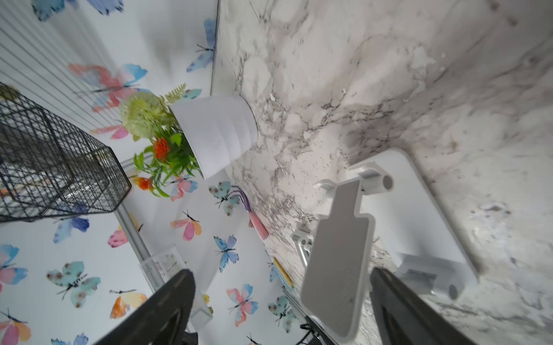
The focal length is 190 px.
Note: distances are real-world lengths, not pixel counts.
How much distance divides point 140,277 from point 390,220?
872 millimetres

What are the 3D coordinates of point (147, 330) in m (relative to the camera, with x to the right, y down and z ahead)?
(-0.045, 0.052, 0.067)

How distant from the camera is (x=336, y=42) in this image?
0.153m

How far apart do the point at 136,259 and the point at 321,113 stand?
0.847m

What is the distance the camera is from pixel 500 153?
0.102 metres

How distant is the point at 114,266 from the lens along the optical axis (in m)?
0.689

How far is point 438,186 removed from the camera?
136mm

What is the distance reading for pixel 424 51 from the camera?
11.1 cm

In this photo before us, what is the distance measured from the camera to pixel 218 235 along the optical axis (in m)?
0.827

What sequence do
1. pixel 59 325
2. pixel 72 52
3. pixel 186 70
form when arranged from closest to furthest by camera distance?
pixel 72 52, pixel 186 70, pixel 59 325

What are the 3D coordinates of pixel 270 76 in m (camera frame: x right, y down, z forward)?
(-0.009, -0.113, 0.247)

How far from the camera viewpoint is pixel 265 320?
0.853m

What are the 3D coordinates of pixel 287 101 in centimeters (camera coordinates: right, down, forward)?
(1.2, -8.1, 24.0)

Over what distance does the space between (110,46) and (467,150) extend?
44.5cm

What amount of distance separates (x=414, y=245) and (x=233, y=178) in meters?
0.626

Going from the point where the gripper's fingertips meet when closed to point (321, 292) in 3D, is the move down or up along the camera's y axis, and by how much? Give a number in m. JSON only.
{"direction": "down", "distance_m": 0.025}

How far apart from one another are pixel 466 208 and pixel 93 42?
464 millimetres

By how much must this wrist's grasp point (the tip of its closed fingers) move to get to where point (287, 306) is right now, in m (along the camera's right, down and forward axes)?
(0.044, 0.530, 0.793)

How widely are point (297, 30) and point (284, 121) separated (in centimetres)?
10.3

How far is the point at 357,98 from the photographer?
6.24 inches

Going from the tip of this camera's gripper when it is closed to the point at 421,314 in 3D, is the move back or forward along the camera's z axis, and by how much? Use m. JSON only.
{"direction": "back", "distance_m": 0.028}

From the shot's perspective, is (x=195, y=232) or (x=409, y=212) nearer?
(x=409, y=212)

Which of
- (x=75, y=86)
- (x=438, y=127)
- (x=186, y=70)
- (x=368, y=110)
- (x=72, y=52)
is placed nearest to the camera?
(x=438, y=127)

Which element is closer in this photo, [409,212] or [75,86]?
[409,212]

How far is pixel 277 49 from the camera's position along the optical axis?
0.704 feet

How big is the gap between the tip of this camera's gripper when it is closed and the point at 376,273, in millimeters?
48

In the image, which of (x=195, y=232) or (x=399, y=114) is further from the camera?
(x=195, y=232)
